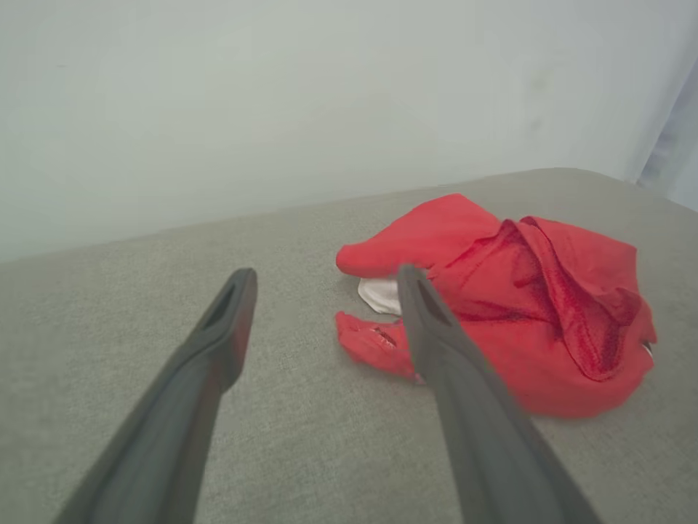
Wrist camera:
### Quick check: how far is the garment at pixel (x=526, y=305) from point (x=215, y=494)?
19.9 cm.

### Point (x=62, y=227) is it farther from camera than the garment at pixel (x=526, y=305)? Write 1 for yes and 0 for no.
1

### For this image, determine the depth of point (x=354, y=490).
18.6 cm.

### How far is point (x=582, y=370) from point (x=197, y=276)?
29.5 cm.

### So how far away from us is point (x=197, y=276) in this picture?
31.7 cm.

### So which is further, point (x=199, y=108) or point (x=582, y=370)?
Point (x=199, y=108).

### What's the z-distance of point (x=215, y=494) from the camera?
18.0 cm.

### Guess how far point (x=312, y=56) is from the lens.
51.3 cm.

